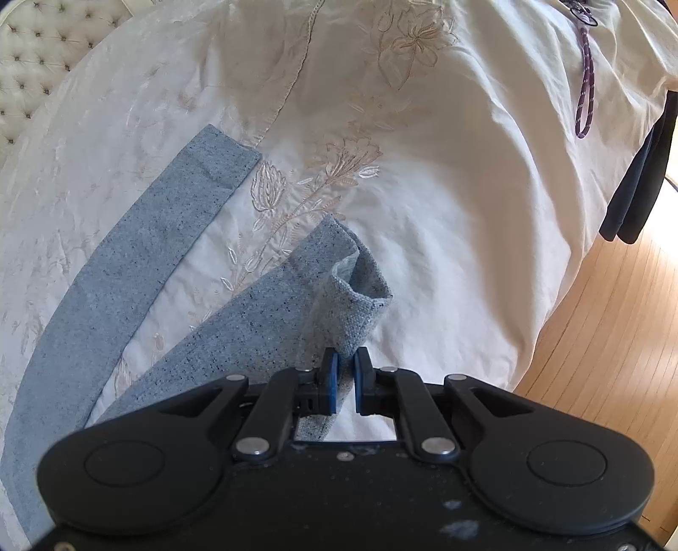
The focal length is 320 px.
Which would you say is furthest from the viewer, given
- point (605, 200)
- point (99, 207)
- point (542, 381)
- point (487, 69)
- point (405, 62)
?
point (542, 381)

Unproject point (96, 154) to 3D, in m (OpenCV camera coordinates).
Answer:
(-0.499, -0.258, 0.440)

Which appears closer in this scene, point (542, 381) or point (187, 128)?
point (187, 128)

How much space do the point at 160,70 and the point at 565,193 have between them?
2.482ft

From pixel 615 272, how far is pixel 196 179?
3.550ft

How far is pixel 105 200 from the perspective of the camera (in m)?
0.37

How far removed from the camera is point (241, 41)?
357 millimetres

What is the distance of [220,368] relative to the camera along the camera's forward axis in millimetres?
235

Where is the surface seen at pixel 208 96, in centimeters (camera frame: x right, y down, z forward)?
(-21.0, -28.3, 38.3)

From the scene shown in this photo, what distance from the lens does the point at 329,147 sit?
279mm

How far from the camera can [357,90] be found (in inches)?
10.20

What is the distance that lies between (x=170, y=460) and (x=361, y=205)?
225 millimetres

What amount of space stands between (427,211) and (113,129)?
2.083 feet

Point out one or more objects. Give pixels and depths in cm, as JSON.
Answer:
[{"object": "grey pants", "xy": [271, 314], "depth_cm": 24.0}, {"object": "bedspread", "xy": [445, 178], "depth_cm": 23.4}]

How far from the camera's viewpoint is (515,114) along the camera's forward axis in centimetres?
19.4

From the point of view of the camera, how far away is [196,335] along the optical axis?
250 mm

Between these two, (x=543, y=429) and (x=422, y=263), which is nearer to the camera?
(x=543, y=429)

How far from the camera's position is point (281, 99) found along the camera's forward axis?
31.7 cm
